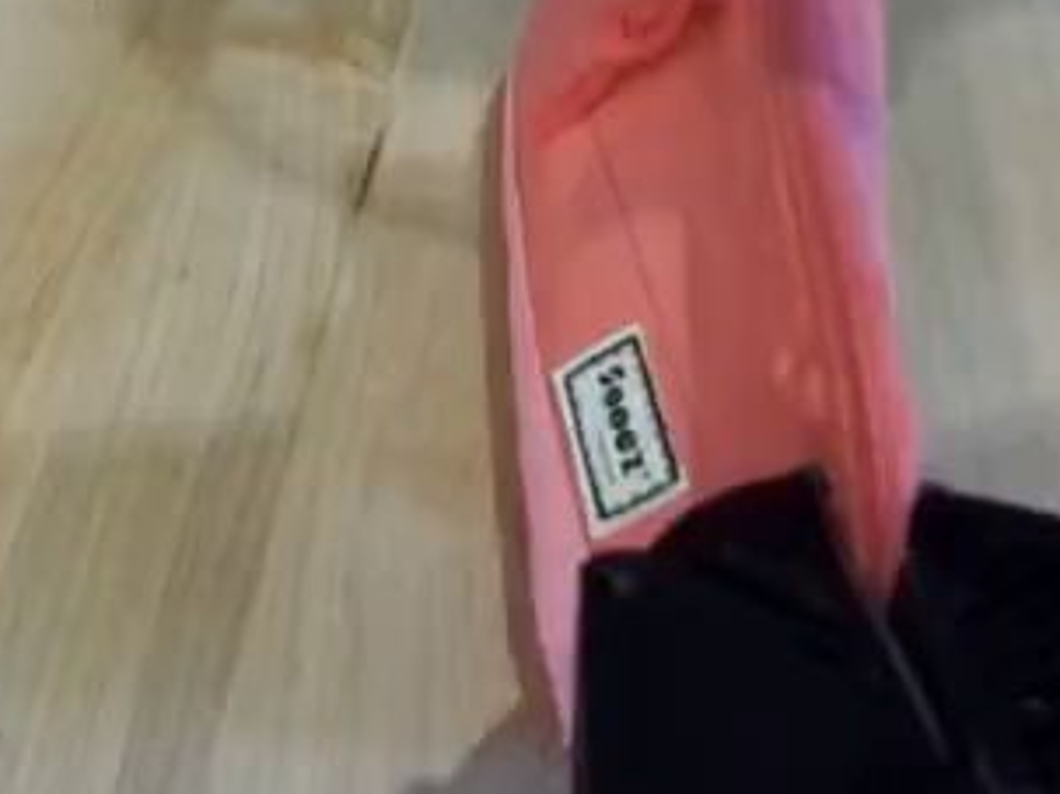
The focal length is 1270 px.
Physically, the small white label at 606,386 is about 3 cm in length.
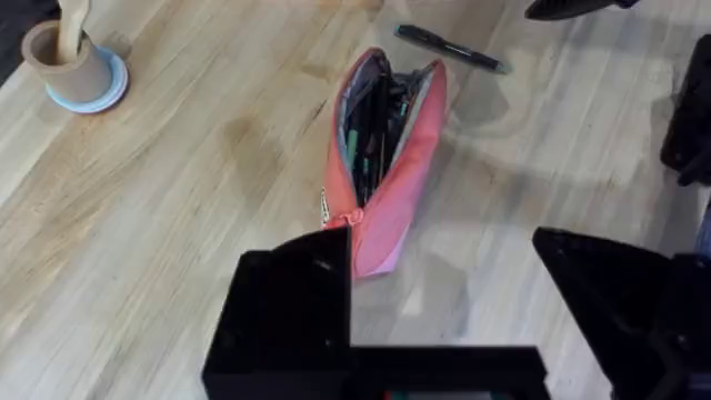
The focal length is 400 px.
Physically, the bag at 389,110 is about 22 cm in length.
